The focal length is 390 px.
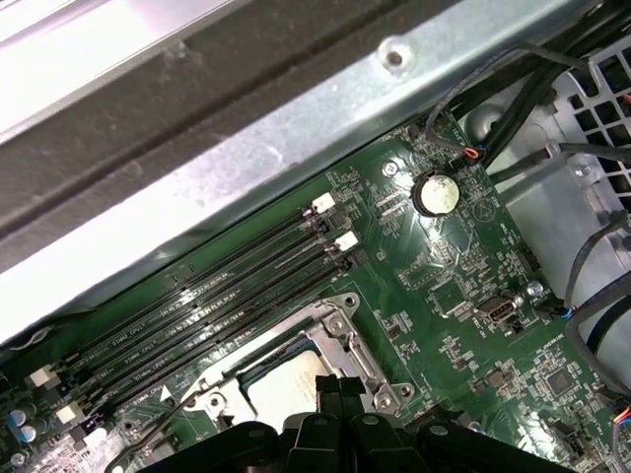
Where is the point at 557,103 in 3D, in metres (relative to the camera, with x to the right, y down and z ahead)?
(0.137, -0.078, 0.218)

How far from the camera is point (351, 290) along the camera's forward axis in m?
0.199

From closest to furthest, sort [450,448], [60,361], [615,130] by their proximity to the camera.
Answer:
[450,448] → [60,361] → [615,130]

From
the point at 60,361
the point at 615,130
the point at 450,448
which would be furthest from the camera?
the point at 615,130

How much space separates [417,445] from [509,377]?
131mm

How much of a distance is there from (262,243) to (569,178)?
17.9cm

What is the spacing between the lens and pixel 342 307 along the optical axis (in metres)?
0.195

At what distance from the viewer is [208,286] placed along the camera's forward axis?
19.1 cm

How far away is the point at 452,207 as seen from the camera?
0.197m

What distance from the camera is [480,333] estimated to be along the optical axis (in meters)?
0.206

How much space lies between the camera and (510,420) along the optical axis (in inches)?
8.20

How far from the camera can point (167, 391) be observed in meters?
0.192

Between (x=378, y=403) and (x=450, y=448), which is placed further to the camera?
(x=378, y=403)

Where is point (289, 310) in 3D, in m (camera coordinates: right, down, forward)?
(-0.013, 0.035, 0.195)

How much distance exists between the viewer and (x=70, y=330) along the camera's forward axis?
187 mm

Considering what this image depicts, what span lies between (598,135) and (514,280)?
9.0 centimetres

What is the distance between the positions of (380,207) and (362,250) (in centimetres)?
2.4

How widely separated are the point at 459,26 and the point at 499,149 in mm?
187

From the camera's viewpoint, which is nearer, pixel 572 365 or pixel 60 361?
pixel 60 361

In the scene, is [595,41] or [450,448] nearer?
[450,448]

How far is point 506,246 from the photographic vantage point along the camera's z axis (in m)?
0.206

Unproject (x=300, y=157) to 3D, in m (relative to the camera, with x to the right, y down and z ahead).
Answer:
(-0.002, -0.010, 0.047)

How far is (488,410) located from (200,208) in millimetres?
215
